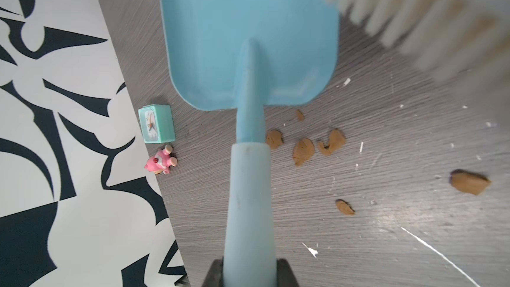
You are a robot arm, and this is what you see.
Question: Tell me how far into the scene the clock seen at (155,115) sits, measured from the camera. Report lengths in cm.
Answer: 32.1 cm

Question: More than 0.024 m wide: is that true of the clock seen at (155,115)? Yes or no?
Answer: yes

